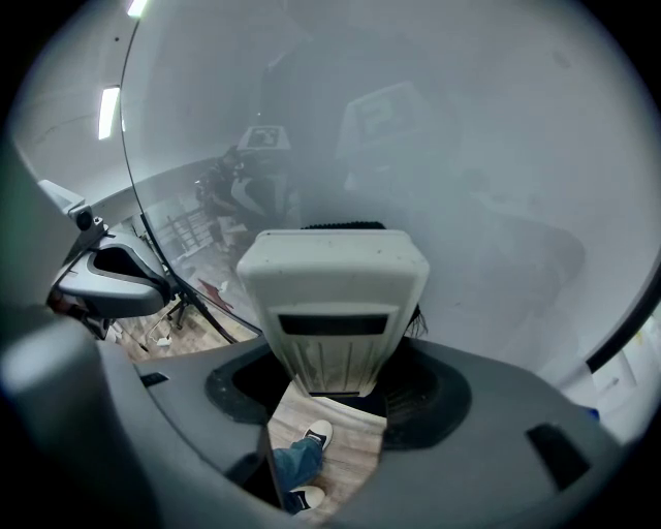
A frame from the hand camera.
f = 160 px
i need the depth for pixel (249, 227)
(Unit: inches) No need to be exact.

5 inches

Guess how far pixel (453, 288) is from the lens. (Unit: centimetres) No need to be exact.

8 centimetres

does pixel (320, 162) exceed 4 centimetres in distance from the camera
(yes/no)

yes

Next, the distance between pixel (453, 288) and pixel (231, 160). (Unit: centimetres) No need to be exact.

17 centimetres

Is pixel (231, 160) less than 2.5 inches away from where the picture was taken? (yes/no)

no

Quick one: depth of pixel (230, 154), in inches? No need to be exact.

3 inches

